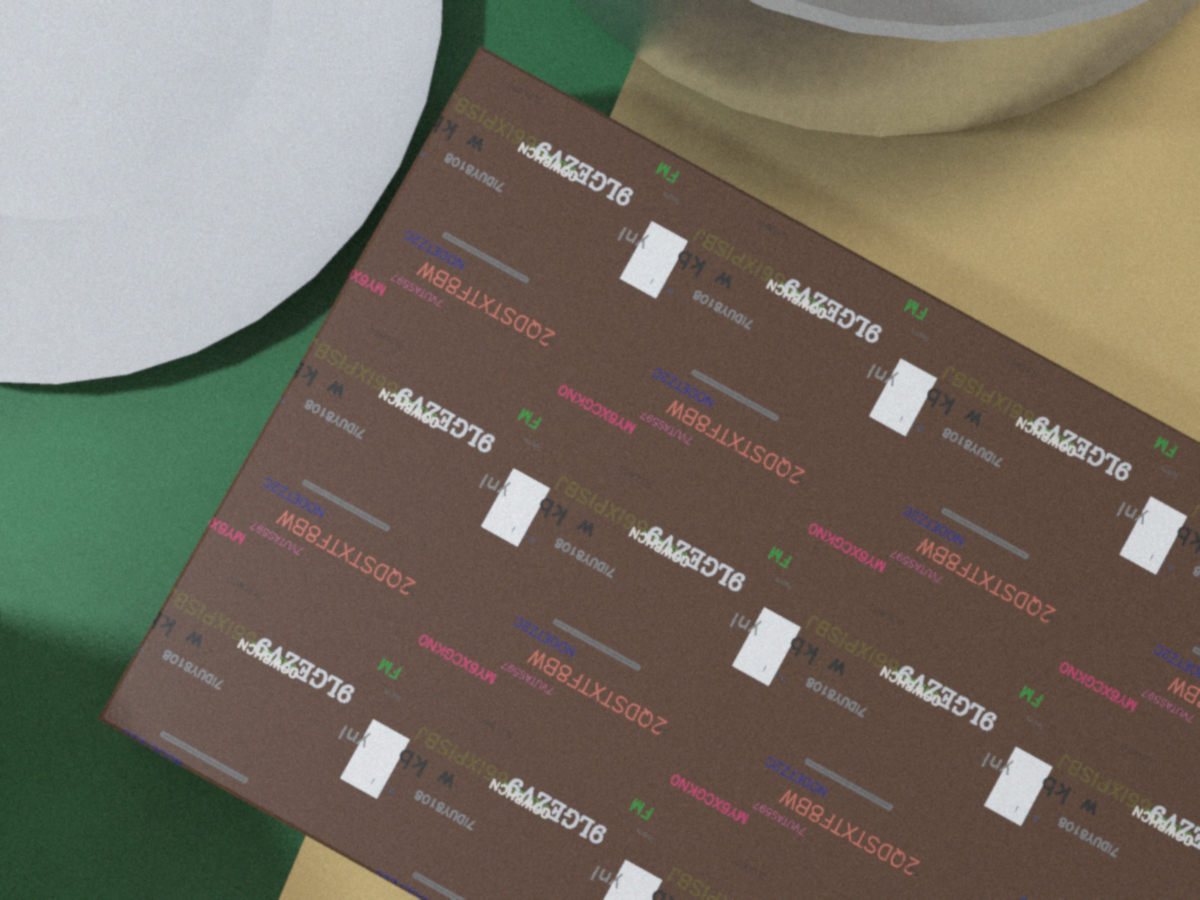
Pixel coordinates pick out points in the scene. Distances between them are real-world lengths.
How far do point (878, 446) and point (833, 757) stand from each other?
0.065 metres

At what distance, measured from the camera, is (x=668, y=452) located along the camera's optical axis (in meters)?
0.732

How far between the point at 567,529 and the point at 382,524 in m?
0.038

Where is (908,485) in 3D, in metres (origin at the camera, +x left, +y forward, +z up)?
(-0.064, 0.733, -0.007)

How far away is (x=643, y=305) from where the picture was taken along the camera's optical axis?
0.735 meters

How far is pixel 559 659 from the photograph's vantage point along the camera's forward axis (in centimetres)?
72.8

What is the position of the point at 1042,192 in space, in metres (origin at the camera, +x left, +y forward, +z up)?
(-0.100, 0.801, 0.058)

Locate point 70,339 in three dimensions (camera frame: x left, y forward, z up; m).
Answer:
(0.116, 0.778, 0.024)

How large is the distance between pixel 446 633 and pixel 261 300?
9.6 cm

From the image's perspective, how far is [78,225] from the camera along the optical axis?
79.1cm

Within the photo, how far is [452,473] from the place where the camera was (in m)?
0.731

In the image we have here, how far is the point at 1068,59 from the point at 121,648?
0.243 meters

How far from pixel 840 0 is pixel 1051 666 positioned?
0.545 feet

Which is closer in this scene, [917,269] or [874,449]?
[874,449]

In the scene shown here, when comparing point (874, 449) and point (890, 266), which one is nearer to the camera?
point (874, 449)

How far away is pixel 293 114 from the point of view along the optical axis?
2.593ft

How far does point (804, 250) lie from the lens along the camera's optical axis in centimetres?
73.7

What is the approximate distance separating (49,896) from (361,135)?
18.1 centimetres

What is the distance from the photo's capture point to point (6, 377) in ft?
2.541

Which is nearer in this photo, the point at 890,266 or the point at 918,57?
the point at 918,57

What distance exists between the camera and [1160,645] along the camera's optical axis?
0.731m
